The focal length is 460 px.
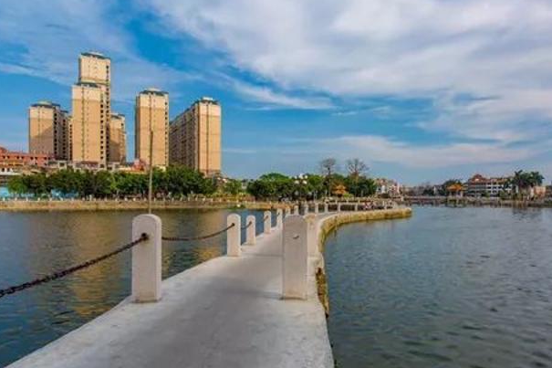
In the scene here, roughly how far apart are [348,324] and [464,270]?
897cm

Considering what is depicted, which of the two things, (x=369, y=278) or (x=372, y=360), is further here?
(x=369, y=278)

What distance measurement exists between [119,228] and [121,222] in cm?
997

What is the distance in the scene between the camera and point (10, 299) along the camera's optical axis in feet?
41.9

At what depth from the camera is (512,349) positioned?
7953 millimetres

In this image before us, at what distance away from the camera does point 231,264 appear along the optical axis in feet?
40.5

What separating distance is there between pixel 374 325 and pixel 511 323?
3.02 m

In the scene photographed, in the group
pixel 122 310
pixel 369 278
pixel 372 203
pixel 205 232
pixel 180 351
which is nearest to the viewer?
pixel 180 351

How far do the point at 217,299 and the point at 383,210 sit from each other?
52049 millimetres

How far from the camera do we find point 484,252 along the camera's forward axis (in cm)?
2265

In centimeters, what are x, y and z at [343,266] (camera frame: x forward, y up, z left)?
(1866, -341, -280)

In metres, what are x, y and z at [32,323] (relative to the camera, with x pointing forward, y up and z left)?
(10.46, -3.15, 5.46)

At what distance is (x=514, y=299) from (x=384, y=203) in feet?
210

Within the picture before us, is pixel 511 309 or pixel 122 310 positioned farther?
pixel 511 309

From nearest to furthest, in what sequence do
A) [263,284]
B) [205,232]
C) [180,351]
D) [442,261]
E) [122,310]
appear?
[180,351]
[122,310]
[263,284]
[442,261]
[205,232]

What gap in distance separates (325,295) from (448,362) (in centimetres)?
264

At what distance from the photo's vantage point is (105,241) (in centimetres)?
2910

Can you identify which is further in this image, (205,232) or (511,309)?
(205,232)

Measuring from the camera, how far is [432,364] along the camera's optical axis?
7225 mm

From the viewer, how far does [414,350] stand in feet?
26.1

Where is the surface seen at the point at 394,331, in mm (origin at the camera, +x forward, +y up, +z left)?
(9025, -2996, -2402)

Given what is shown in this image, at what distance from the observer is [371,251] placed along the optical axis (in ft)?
76.9

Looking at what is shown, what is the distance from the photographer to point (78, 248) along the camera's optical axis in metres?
25.5
